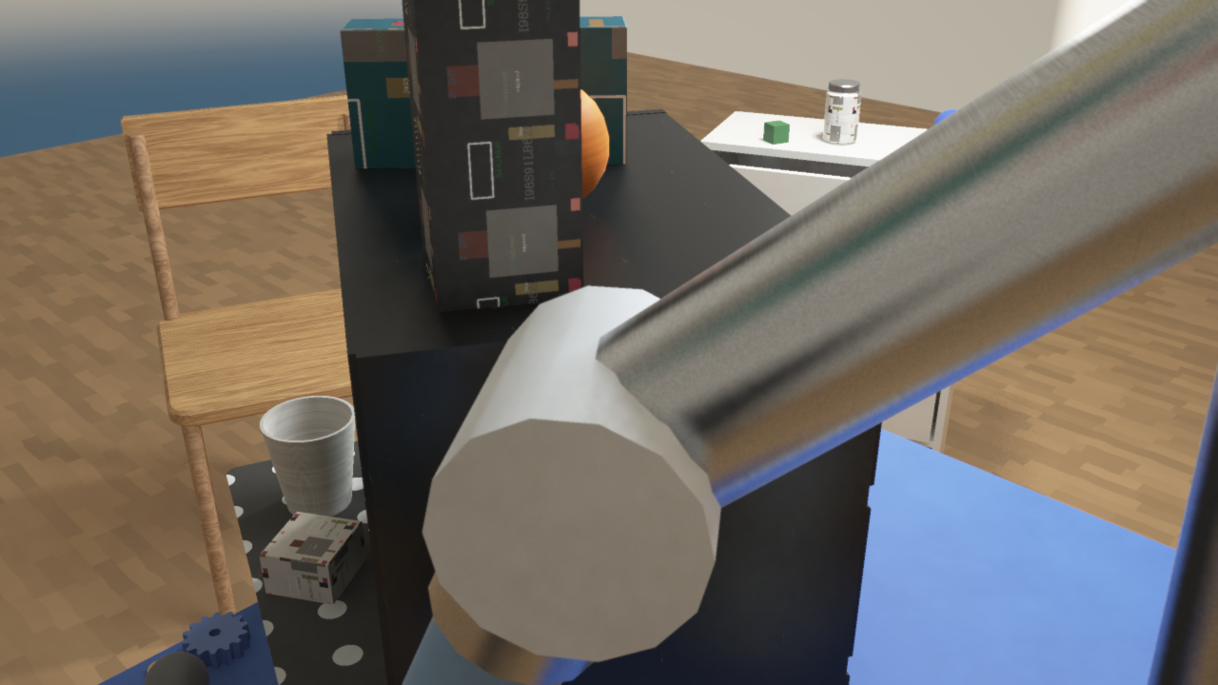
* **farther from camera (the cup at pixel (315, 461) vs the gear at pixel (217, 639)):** The cup
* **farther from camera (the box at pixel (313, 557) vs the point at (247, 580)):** The point at (247, 580)
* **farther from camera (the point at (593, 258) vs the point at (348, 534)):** The point at (348, 534)
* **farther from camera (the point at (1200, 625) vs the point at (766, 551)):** The point at (766, 551)
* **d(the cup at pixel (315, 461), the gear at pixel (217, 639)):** 179 mm
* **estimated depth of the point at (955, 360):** 282 mm
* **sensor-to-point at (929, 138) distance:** 285 mm
